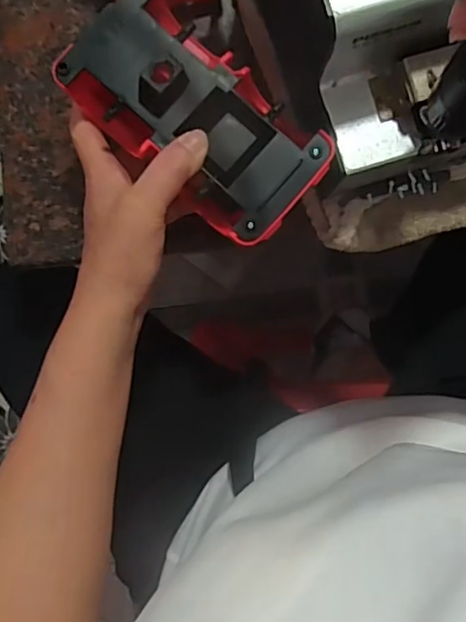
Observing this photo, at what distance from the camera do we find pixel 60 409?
31.8 cm

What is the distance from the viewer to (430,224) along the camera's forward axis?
0.39 m

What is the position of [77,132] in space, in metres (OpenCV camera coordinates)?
(-0.094, -0.108, 0.349)

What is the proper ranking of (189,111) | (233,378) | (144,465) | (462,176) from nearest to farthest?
(189,111), (462,176), (144,465), (233,378)

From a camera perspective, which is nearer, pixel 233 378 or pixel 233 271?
pixel 233 378

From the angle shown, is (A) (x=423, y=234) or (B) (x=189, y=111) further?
(A) (x=423, y=234)

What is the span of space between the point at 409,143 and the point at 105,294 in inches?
7.58

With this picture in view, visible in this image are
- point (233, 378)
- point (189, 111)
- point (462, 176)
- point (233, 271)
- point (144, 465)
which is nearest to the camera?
point (189, 111)

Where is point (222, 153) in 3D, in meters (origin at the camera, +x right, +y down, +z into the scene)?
(-0.006, -0.090, 0.328)

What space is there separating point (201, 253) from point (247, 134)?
731 mm

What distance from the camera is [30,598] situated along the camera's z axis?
0.30 metres

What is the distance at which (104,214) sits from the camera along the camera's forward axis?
32.2 cm

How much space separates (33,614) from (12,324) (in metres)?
0.31

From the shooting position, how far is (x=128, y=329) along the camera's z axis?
334 mm

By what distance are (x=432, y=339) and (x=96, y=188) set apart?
386mm

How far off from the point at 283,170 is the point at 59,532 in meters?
0.23

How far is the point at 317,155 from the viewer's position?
32.3 centimetres

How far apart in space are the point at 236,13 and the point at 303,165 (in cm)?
15.8

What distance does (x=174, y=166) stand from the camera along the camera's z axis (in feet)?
1.01

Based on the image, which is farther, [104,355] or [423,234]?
[423,234]

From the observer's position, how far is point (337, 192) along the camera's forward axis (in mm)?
397

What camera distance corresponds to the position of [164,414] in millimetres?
461

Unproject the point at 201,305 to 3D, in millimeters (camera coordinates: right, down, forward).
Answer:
(-60, -11, 1099)
